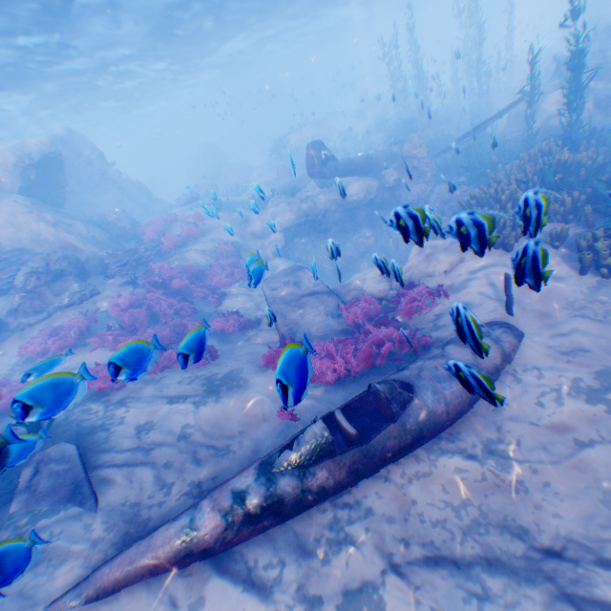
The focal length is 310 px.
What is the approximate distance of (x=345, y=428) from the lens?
15.5 feet

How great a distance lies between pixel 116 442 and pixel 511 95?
3101 centimetres

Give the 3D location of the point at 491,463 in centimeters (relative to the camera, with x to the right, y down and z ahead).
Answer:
(285, 243, 470)

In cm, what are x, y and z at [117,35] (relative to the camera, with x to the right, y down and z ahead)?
(-1196, -1719, 1947)

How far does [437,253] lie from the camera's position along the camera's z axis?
29.5ft

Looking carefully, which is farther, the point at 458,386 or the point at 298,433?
the point at 458,386

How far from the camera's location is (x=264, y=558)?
4.04 meters

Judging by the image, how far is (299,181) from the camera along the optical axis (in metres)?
24.0

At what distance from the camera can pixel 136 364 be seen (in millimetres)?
2895

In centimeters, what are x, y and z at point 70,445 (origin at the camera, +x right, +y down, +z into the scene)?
(-422, 251, 548)

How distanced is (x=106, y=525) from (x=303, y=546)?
111 inches

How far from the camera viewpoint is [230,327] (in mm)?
10836

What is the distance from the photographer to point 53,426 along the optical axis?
6.58 m

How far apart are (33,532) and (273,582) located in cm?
270

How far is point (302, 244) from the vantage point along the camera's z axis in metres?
19.6

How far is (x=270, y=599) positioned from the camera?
368 cm

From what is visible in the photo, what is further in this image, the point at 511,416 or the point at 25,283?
the point at 25,283

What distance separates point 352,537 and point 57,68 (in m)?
30.5

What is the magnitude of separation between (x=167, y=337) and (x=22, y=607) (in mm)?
6861

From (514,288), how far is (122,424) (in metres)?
9.27

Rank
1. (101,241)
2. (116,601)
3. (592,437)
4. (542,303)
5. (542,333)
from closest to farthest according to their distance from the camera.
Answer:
(116,601), (592,437), (542,333), (542,303), (101,241)

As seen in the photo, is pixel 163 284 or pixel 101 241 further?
pixel 101 241

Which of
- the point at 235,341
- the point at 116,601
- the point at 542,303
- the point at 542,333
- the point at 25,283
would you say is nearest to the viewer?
the point at 116,601
